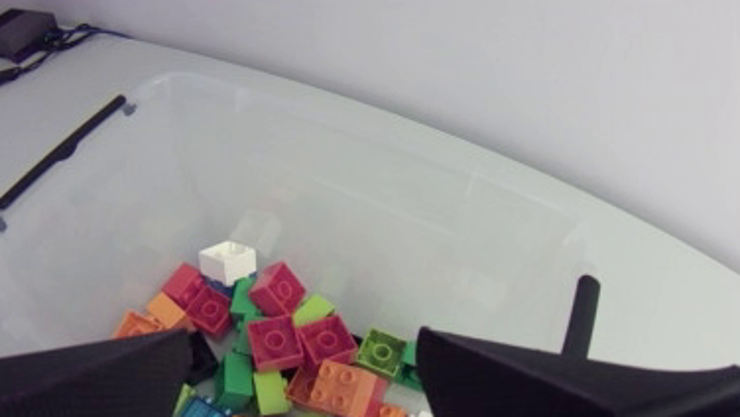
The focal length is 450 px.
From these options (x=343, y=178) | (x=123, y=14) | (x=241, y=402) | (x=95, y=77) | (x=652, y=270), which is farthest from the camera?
(x=123, y=14)

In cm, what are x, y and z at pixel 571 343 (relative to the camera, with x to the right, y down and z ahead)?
(7.9, 5.0, 15.4)

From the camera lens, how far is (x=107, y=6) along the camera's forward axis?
2.120 ft

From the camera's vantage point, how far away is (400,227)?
0.831 feet

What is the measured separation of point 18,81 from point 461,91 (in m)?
0.727

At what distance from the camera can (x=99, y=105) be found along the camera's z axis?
532 millimetres

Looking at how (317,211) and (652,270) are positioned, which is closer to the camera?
(317,211)

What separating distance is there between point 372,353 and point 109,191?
0.212 meters

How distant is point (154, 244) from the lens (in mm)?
298

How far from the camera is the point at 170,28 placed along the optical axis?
0.621m

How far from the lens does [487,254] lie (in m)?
0.235

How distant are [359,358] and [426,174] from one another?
0.150m

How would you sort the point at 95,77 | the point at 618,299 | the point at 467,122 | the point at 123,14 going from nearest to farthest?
the point at 618,299, the point at 467,122, the point at 95,77, the point at 123,14

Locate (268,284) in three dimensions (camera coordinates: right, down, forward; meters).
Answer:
(-0.070, 0.053, 0.303)

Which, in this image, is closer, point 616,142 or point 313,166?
point 313,166

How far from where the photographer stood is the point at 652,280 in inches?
15.68

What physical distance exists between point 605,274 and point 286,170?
32.8 cm

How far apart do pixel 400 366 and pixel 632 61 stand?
1.157 feet

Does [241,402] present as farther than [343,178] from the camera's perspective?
Yes

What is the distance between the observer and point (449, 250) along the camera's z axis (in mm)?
245

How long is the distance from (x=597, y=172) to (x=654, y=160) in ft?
0.237

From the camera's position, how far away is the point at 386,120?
1.741 feet

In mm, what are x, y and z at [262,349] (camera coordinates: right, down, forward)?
(-69, 93, 278)
